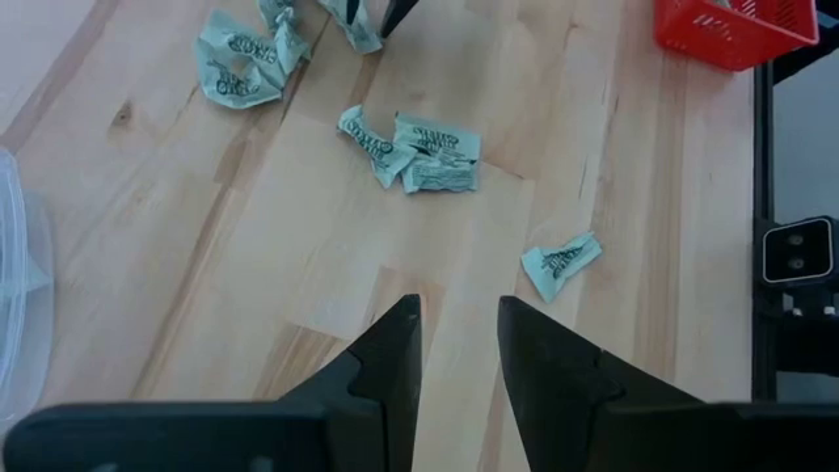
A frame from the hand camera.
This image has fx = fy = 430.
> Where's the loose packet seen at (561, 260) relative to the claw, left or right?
right
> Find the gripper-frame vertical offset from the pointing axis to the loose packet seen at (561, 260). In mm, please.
down by 54
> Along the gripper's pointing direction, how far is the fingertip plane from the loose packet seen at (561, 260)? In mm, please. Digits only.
165
